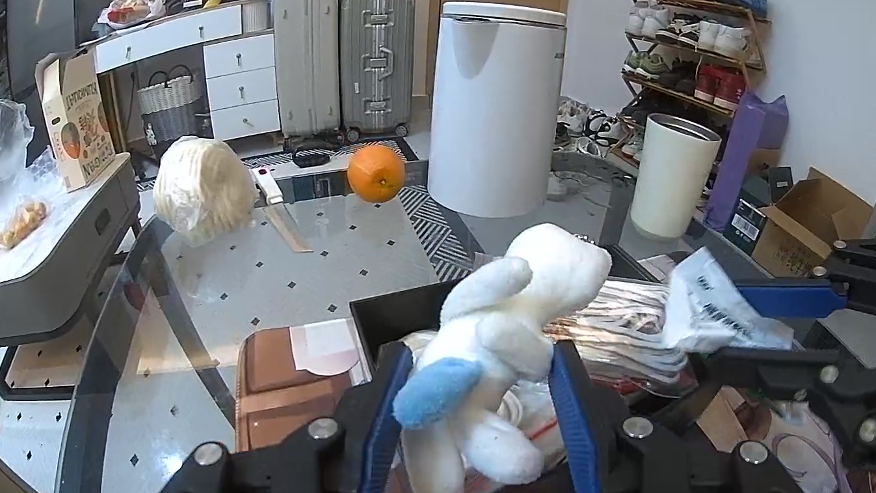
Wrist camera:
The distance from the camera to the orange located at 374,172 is 399 millimeters.
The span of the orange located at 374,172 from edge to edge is 62 millimeters.
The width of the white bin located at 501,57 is 130 millimeters.
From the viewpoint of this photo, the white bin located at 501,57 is 343 millimeters away.
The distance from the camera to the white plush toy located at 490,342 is 106 millimeters.
